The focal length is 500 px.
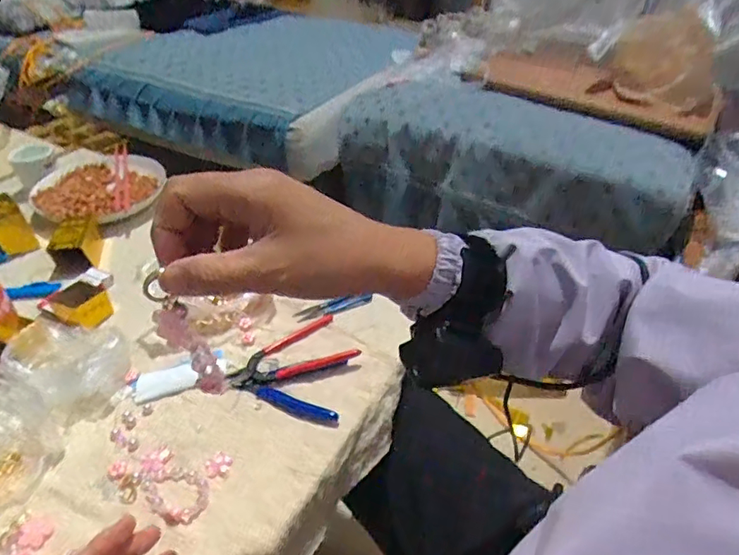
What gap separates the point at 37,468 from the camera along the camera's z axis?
0.459 metres

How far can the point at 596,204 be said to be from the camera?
124.1 cm

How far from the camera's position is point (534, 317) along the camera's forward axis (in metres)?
0.322

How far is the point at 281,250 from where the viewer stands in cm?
25.7

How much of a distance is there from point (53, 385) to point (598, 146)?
1.115m

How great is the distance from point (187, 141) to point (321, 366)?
3.458 feet

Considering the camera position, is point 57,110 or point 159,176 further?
point 57,110

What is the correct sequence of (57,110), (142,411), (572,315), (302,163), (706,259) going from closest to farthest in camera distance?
(572,315), (142,411), (706,259), (302,163), (57,110)

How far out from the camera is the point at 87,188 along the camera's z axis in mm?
803

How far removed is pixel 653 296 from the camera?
32.1 cm

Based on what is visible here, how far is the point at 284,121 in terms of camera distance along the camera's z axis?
1.188m

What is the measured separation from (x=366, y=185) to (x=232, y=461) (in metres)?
1.001

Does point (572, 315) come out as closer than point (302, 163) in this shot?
Yes

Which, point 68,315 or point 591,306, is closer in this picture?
point 591,306

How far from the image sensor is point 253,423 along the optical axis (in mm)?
504

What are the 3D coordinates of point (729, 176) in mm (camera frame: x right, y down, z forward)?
(753, -212, 1021)

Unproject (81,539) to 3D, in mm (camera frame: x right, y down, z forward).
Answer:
(-234, 213, 418)

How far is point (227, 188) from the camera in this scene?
25.9 cm

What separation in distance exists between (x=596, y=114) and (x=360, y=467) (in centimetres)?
104.9

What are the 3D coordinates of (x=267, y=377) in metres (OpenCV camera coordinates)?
(-0.108, 0.106, 0.537)

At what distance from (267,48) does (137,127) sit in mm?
452

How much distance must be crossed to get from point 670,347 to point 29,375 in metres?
0.559

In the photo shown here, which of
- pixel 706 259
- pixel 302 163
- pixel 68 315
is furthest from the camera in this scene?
pixel 302 163
